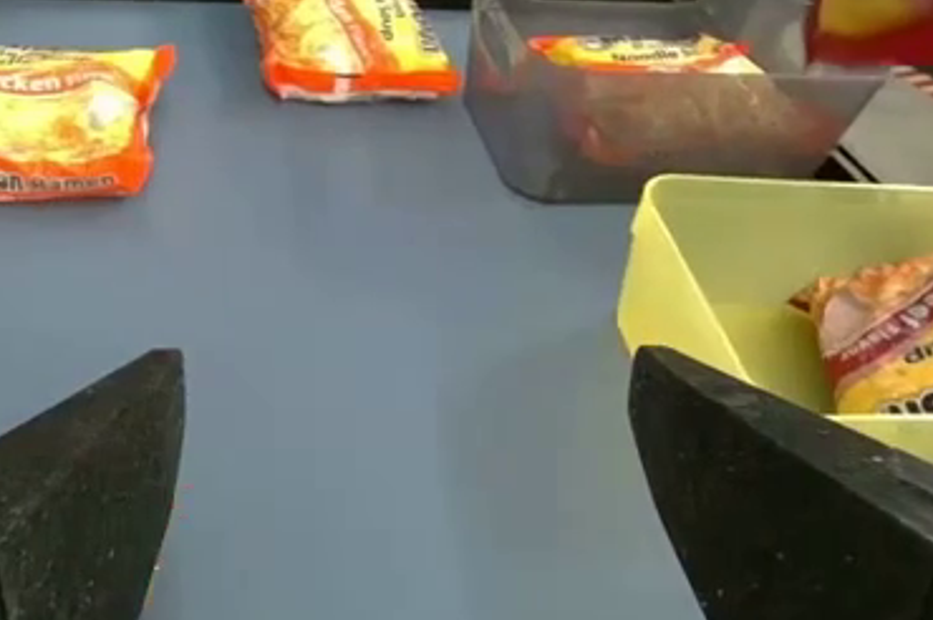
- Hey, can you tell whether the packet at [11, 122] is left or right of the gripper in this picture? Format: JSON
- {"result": "left"}
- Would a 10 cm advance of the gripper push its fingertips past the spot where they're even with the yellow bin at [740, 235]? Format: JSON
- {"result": false}
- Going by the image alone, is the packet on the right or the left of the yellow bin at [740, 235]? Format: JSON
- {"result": "left"}
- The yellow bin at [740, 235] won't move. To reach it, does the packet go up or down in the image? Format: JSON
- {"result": "down"}
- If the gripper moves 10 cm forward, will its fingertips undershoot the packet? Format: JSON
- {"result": true}
